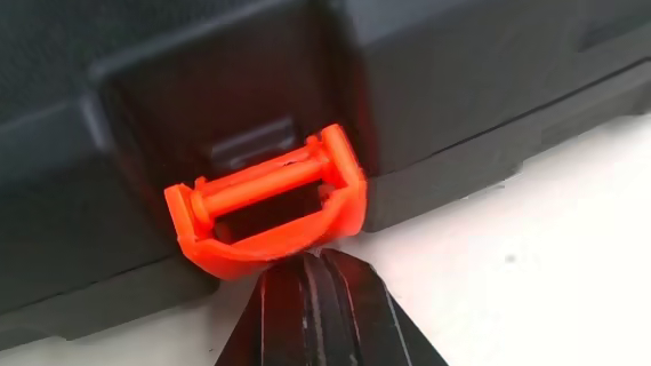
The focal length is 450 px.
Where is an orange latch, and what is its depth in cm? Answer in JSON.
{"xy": [327, 160], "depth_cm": 7.1}
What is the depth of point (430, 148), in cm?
8.0
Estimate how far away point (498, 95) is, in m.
0.074
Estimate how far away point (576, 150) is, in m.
0.106
